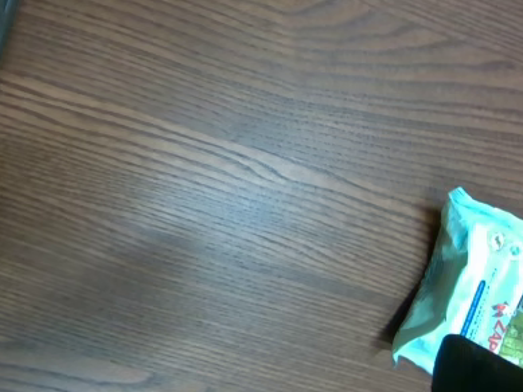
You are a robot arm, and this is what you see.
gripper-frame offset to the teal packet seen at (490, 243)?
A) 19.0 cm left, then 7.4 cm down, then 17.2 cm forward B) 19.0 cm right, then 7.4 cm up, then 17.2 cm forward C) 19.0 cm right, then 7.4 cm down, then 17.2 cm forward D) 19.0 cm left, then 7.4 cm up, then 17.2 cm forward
C
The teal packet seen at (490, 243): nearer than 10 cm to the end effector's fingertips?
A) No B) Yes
A
